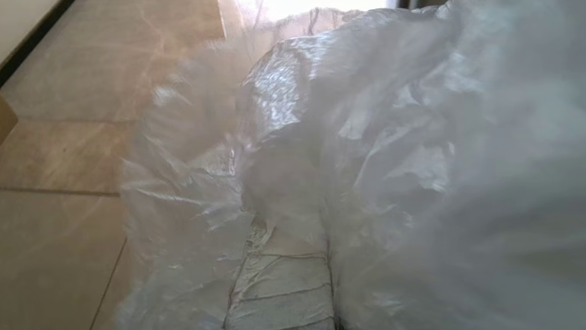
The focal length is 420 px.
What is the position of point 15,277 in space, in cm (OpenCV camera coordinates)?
(-57.8, 23.4, 84.5)

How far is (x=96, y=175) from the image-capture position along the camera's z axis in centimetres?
102.2

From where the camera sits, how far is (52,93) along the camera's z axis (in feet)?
4.099

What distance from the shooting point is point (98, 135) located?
1.119 m

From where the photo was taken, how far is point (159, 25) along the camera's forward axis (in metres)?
1.488

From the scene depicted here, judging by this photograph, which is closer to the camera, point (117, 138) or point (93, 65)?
point (117, 138)

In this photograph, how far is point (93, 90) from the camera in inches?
49.19

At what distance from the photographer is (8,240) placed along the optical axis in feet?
2.973

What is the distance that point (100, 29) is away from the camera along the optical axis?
4.882 ft

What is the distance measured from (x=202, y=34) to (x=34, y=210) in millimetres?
782

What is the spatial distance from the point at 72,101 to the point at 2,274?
1.837ft

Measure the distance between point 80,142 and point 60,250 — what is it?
33.5 cm

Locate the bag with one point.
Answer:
(445, 158)

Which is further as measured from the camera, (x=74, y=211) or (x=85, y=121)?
(x=85, y=121)

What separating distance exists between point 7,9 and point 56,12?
24.3 centimetres

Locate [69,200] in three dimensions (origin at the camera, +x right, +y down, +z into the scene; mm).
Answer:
(-532, 84, 972)

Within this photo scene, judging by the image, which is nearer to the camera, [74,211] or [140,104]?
[74,211]

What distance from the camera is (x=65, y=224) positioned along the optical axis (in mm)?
930
